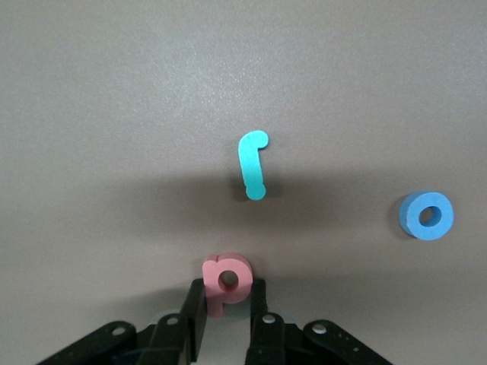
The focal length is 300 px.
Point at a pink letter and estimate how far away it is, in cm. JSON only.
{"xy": [221, 294], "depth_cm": 15.1}
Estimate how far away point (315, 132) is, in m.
0.149
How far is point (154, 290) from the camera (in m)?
0.158
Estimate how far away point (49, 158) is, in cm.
14.7
